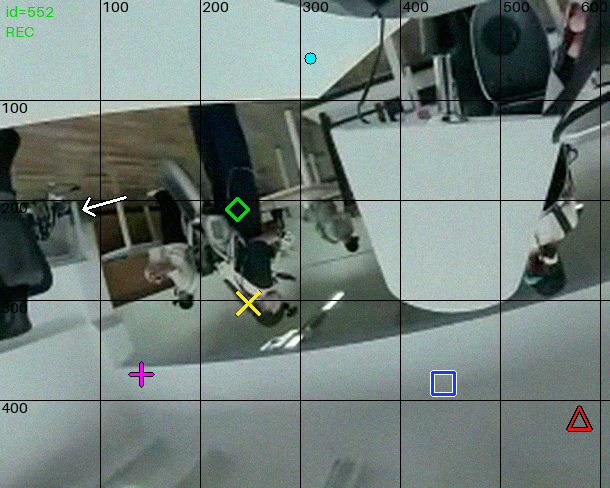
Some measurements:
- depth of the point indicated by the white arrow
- 4.24 meters
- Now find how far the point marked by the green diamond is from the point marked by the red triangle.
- 3.34 meters
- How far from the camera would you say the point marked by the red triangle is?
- 2.43 meters
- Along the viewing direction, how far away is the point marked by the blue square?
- 2.85 meters
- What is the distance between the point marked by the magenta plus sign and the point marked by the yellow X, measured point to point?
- 2.56 meters
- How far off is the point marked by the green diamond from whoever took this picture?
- 2.15 meters
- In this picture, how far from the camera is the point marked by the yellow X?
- 2.35 meters
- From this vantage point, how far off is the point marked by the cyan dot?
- 0.53 meters
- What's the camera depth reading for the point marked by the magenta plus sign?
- 4.02 meters
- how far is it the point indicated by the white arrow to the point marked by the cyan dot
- 4.67 meters
